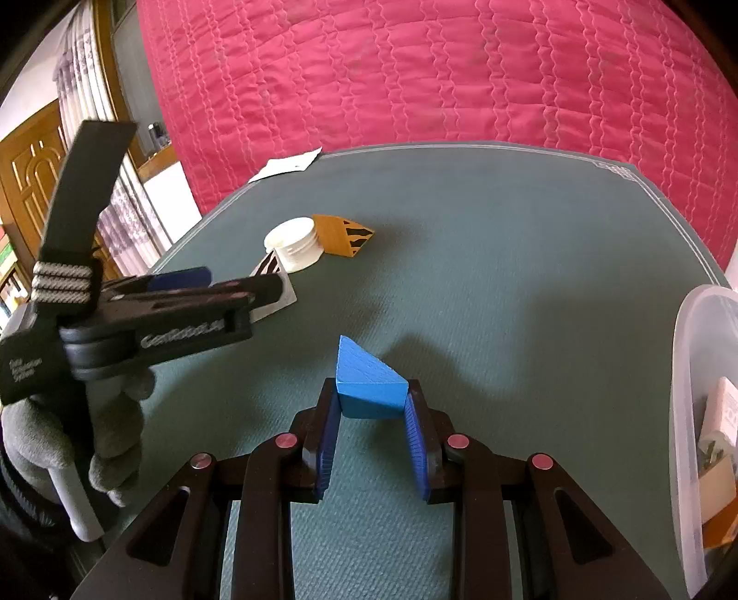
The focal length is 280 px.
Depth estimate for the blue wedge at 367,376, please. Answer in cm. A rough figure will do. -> 11 centimeters
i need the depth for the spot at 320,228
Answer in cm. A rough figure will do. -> 23 centimeters
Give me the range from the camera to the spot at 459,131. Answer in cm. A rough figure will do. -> 44 centimeters
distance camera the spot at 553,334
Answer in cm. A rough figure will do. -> 14 centimeters
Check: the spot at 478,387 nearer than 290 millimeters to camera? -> Yes
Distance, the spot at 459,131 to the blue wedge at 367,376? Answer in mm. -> 529 millimeters
